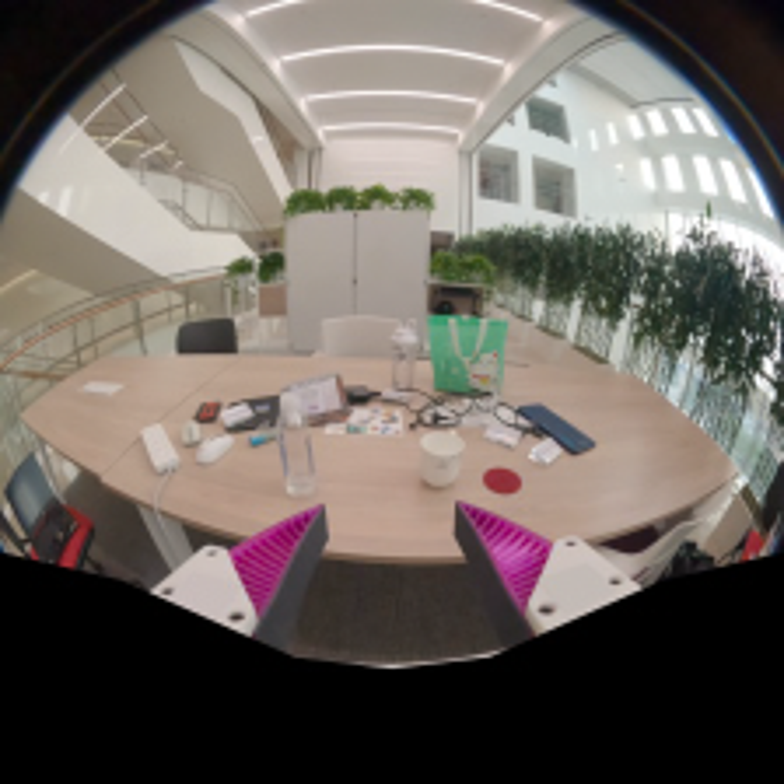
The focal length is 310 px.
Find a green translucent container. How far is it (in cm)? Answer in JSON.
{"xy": [467, 355], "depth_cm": 100.3}
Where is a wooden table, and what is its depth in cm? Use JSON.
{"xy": [386, 491], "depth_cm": 60.7}
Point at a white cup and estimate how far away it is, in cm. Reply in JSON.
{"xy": [442, 453], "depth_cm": 58.7}
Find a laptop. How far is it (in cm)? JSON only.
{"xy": [309, 400], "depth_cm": 93.4}
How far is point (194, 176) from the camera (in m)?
3.250
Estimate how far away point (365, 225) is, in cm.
290.9
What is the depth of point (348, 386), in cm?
102.2
